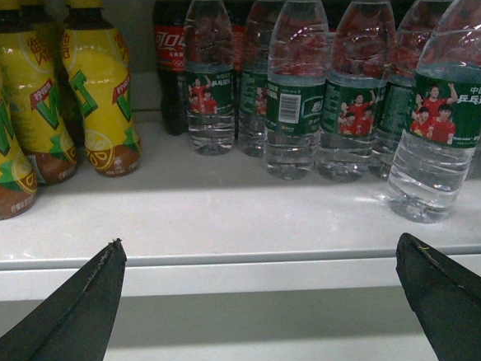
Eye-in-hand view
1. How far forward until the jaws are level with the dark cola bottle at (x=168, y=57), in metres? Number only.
0.40
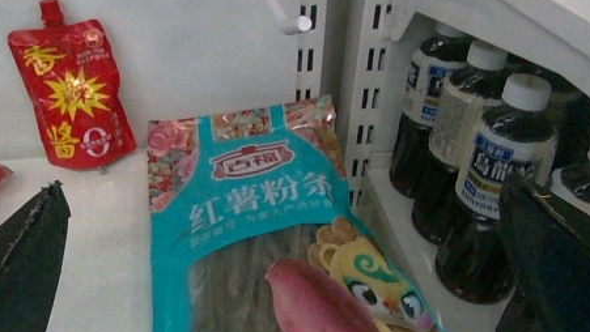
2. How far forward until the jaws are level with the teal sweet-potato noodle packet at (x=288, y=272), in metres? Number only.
0.17
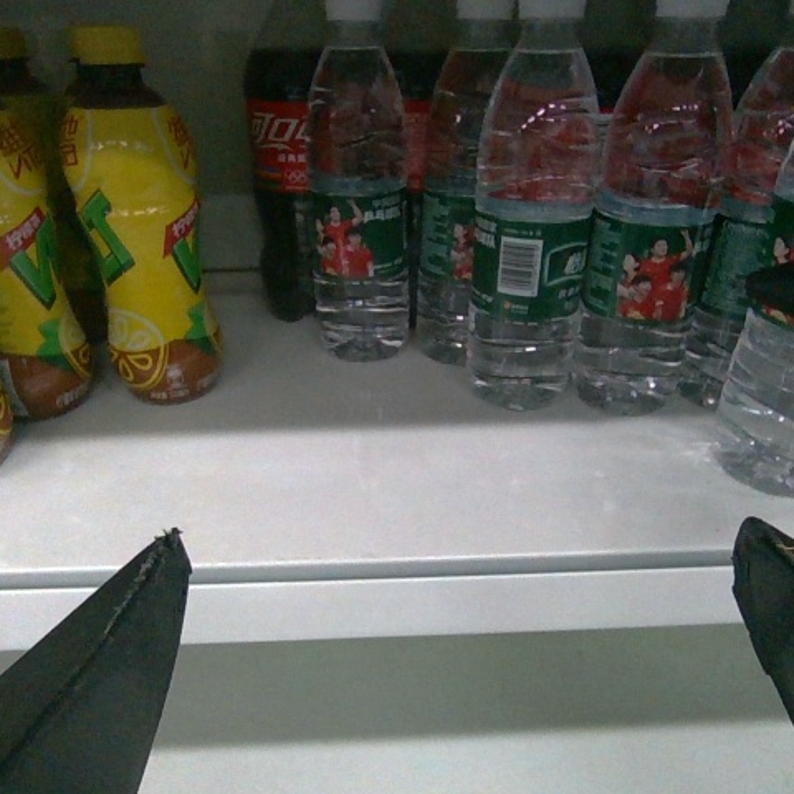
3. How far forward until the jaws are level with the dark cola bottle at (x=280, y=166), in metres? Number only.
0.40
